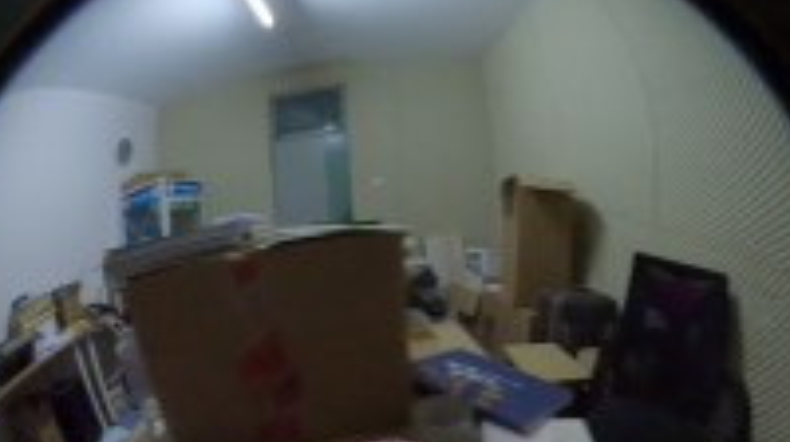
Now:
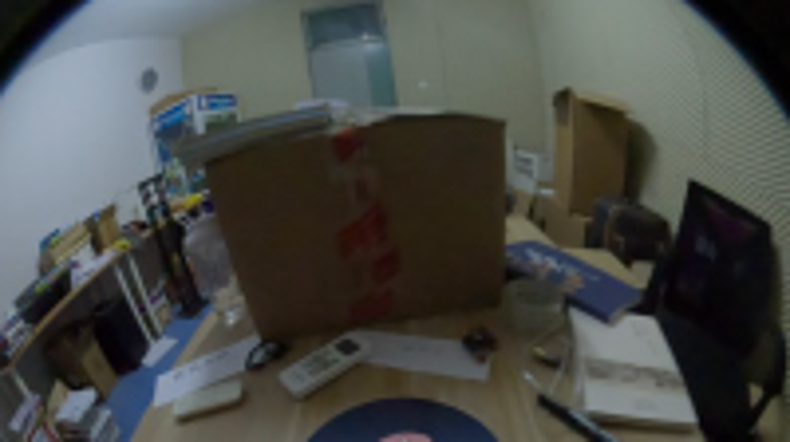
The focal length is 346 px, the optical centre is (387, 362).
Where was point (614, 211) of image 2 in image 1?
[558, 300]
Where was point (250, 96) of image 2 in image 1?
[216, 186]
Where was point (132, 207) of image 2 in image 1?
[96, 287]
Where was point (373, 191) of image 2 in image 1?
[270, 317]
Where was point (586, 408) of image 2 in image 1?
out of view
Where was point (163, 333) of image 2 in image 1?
[118, 422]
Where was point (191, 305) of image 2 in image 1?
hidden
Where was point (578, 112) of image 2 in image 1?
[523, 200]
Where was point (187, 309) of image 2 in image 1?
hidden
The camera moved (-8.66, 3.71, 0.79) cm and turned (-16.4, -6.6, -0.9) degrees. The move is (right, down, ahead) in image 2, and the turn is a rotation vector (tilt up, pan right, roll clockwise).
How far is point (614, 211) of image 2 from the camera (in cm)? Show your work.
In image 1: (558, 300)
Lens distortion: too large to triangulate
Estimated depth ≈ 130.8 cm
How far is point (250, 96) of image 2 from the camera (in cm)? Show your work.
In image 1: (216, 186)
Lens distortion: too large to triangulate
Estimated depth ≈ 269.7 cm
